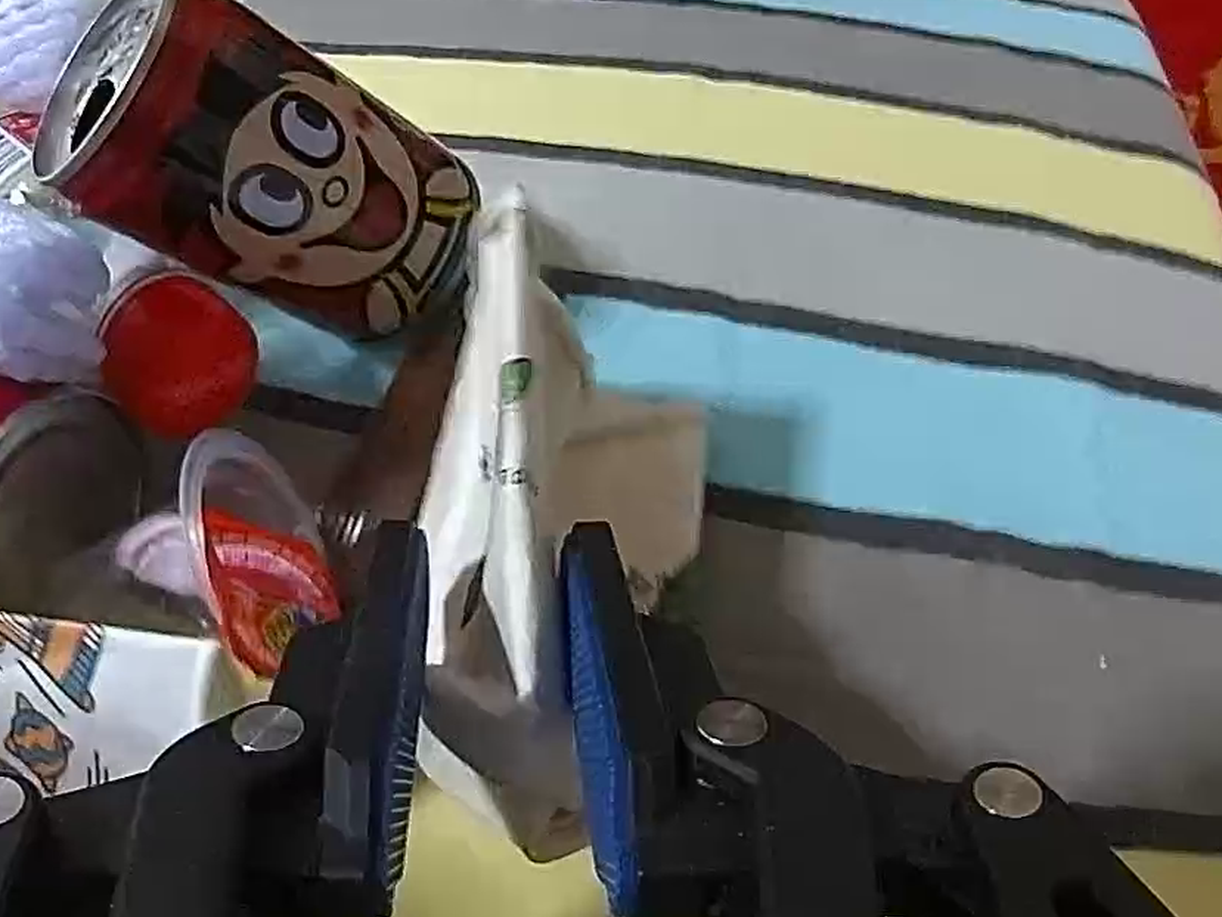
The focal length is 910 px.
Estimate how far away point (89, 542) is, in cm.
14.6
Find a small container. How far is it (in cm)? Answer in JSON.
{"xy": [194, 132], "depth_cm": 14.6}
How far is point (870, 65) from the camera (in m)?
0.265
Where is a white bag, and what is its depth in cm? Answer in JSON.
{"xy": [539, 452], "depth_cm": 12.2}
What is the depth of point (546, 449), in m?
0.128
